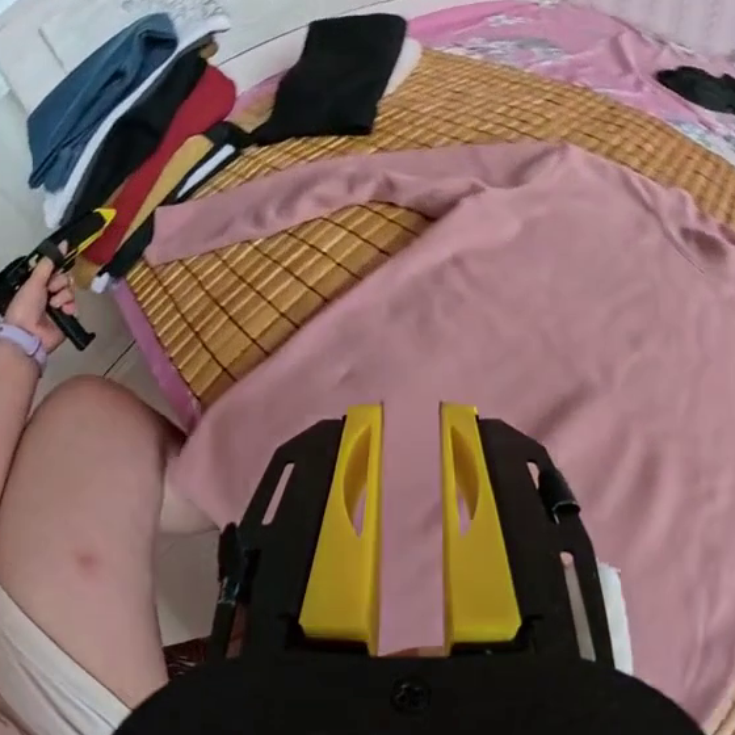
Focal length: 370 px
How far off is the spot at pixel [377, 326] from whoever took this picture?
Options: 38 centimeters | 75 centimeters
38 centimeters
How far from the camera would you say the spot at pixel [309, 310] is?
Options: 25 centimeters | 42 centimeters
42 centimeters
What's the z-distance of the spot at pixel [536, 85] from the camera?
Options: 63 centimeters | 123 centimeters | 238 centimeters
63 centimeters
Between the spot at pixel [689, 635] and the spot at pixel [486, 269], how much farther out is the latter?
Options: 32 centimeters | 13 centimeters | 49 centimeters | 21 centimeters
21 centimeters
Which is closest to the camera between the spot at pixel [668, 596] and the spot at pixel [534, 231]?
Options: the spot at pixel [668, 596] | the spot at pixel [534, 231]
the spot at pixel [668, 596]
